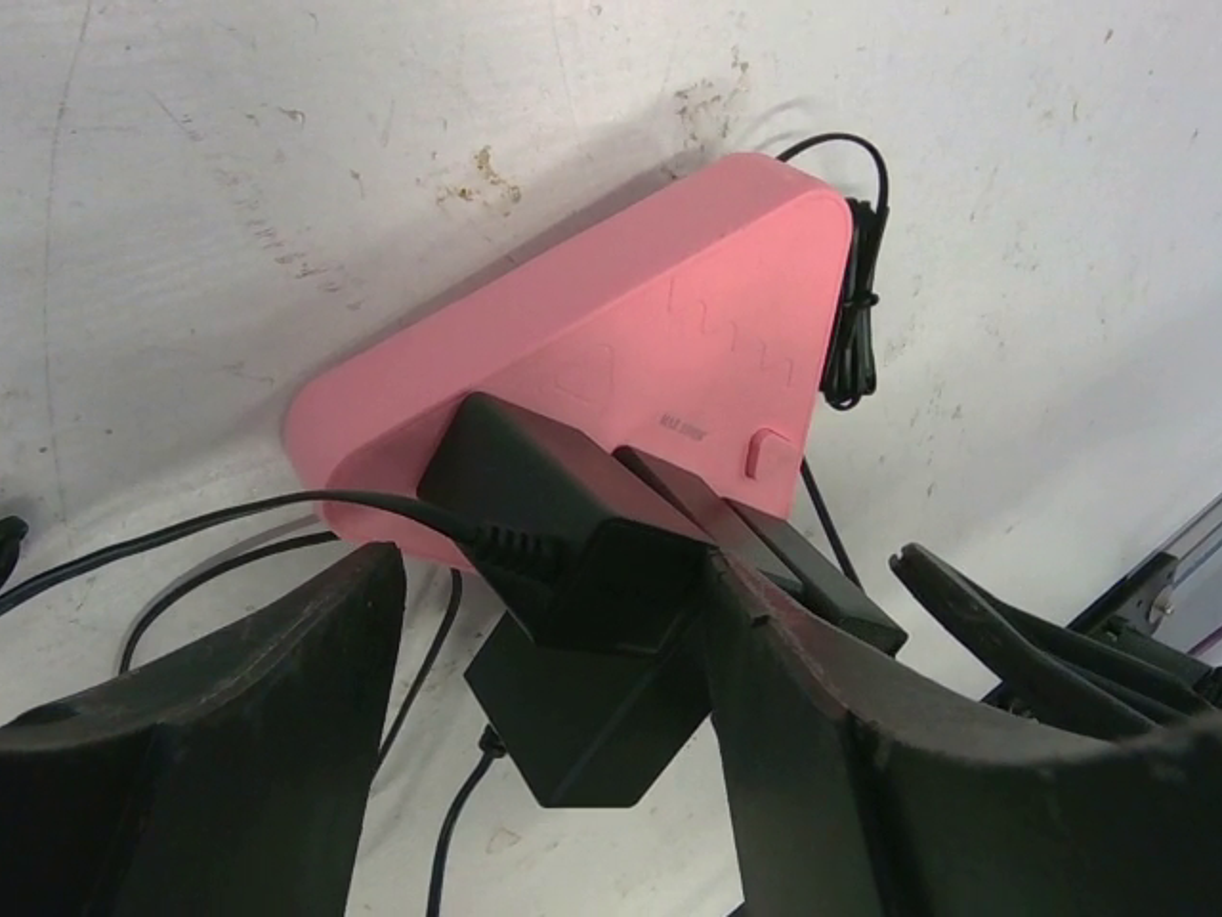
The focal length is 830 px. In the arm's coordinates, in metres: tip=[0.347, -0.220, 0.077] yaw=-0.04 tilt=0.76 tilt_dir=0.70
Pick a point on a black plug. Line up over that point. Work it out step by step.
Black plug: pixel (537, 488)
Spot straight below the gripper: (549, 562)
Error right in the picture ≈ -0.002 m
Error up in the picture ≈ 0.015 m
Picture right, in the arm's axes = (cos(yaw), sin(yaw)) = (cos(-0.04), sin(-0.04)) = (0.999, -0.040)
Picture up, in the arm's axes = (-sin(yaw), cos(yaw)) = (0.040, 0.999)
Move = error right × picture right + error up × picture up = -0.002 × (0.999, -0.040) + 0.015 × (0.040, 0.999) = (-0.001, 0.015) m
New position = tip + move = (0.347, -0.220) + (-0.001, 0.015) = (0.346, -0.205) m
Length of the move = √((-0.001)² + 0.015²) = 0.015 m
Already lined up (within 0.02 m)? 0.015 < 0.02, so yes
